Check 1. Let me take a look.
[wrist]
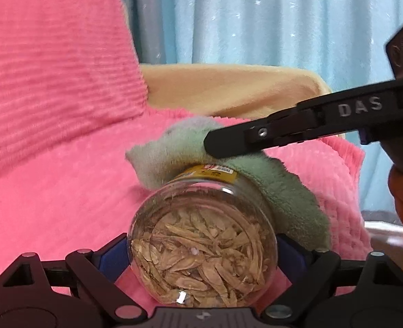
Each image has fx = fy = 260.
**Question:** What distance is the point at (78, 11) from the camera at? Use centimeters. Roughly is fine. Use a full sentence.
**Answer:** The point at (78, 11) lies at roughly 48 centimeters from the camera.

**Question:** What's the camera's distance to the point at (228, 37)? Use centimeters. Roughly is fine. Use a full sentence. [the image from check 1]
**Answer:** The distance from the camera to the point at (228, 37) is 70 centimeters.

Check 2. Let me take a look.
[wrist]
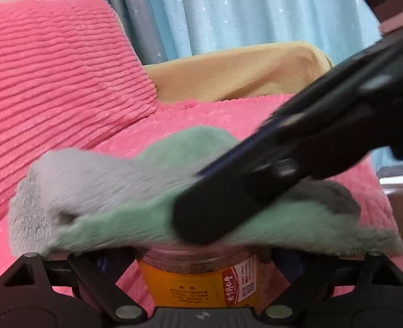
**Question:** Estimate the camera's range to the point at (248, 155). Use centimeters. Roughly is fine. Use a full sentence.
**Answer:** Looking through the camera, the point at (248, 155) is about 8 centimeters away.

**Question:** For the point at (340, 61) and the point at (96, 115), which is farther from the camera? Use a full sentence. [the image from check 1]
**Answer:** Between the point at (96, 115) and the point at (340, 61), the one that lies farther from the camera is the point at (340, 61).

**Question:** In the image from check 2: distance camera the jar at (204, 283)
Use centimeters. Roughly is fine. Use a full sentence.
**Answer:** In camera coordinates, the jar at (204, 283) has a depth of 10 centimeters.

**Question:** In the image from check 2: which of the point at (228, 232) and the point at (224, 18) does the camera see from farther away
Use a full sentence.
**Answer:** Depth comparison of the point at (228, 232) and the point at (224, 18): the farther is the point at (224, 18).

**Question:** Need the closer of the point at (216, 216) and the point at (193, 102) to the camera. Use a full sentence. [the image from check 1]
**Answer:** Of the point at (193, 102) and the point at (216, 216), the one nearer the lens is the point at (216, 216).

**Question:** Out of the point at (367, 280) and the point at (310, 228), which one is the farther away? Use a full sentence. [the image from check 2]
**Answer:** From the camera's viewpoint, the farther of the point at (367, 280) and the point at (310, 228) is the point at (310, 228).

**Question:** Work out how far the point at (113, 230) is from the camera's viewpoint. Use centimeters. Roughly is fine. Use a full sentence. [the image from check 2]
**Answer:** The estimated depth of the point at (113, 230) from the camera is 9 centimeters.

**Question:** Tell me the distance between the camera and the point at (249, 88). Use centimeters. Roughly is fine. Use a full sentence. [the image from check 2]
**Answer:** From the lens, the point at (249, 88) is about 72 centimeters away.

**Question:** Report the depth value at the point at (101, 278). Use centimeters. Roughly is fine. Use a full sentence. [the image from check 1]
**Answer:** The picture puts the point at (101, 278) at a depth of 7 centimeters.

